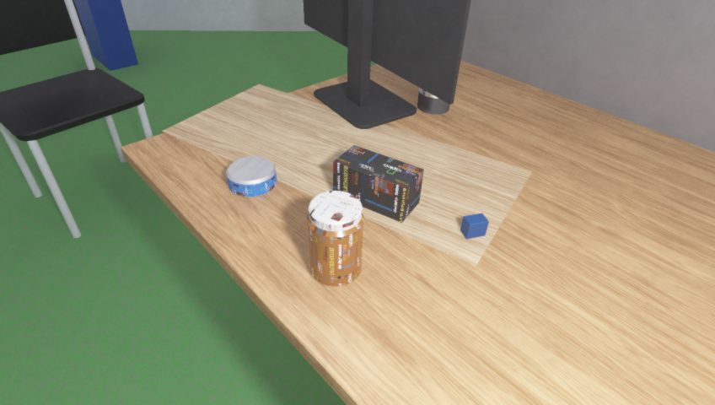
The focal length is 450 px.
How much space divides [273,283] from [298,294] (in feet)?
0.133

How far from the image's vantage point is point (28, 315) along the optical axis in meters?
1.459

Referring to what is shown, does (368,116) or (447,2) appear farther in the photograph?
(368,116)

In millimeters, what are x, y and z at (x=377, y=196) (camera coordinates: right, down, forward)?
(32, -10, 730)

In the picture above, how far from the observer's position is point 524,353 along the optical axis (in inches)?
21.54

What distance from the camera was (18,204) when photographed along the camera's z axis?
190.1 centimetres

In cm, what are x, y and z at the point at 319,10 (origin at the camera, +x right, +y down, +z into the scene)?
(-9.4, -46.8, 109.8)

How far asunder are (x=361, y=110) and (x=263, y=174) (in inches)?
13.50

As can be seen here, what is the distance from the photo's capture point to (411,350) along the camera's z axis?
0.546m

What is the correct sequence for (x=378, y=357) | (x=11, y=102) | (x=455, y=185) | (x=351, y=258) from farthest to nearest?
(x=11, y=102) → (x=455, y=185) → (x=351, y=258) → (x=378, y=357)

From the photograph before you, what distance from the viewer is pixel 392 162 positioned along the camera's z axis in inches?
29.35

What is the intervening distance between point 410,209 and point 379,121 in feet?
1.016

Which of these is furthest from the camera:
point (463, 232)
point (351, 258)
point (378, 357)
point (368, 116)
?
point (368, 116)

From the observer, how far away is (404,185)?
0.695 metres

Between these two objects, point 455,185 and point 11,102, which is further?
point 11,102

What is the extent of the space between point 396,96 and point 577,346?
0.707 meters

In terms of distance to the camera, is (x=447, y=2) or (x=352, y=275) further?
(x=447, y=2)

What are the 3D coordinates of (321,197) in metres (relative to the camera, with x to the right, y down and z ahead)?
(-0.047, -0.006, 0.589)

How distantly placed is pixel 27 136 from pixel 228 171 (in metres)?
1.117

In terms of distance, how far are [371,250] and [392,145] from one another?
0.312 metres

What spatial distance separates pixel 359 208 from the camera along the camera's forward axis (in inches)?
22.56

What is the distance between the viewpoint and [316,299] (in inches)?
23.80

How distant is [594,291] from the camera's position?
0.629 m
